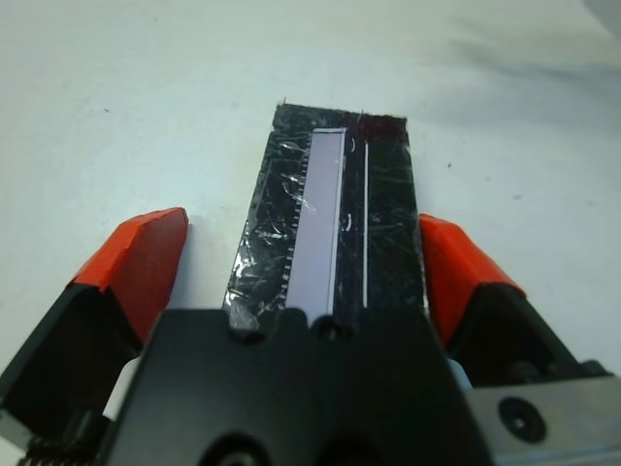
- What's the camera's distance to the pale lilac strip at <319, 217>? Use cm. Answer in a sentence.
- The depth of the pale lilac strip at <319, 217> is 9.4 cm.
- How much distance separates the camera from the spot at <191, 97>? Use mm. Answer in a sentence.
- From the viewpoint of this photo, the spot at <191, 97> is 157 mm away.
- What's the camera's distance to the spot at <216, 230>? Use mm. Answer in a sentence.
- The spot at <216, 230> sits 114 mm from the camera.
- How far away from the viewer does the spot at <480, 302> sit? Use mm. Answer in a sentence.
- The z-distance from the camera to the spot at <480, 302> is 73 mm.
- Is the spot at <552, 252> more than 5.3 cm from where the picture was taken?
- yes
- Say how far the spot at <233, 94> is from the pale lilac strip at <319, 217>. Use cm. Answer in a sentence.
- Taking depth into account, the spot at <233, 94> and the pale lilac strip at <319, 217> are 10.6 cm apart.
